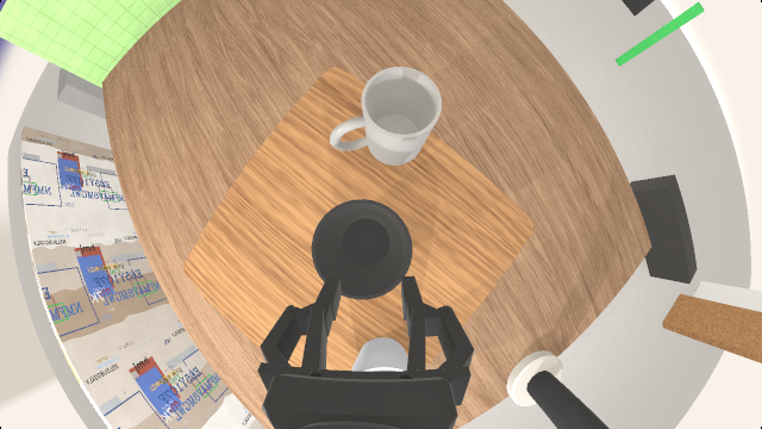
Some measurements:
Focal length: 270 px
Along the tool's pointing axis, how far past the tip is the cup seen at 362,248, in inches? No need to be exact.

about 5 in

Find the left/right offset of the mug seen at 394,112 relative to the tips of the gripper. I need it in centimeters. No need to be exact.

right by 2 cm

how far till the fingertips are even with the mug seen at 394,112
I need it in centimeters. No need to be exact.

about 18 cm

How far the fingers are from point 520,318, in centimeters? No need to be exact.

about 26 cm

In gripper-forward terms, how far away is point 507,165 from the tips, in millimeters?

about 170 mm

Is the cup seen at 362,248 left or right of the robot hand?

left

